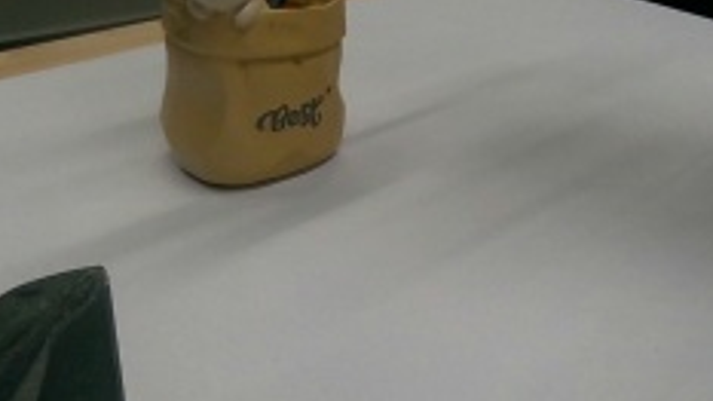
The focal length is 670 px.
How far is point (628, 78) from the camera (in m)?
0.440
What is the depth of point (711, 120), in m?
0.395
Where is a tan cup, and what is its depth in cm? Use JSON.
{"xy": [252, 102], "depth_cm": 27.5}
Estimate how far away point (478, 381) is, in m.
0.217
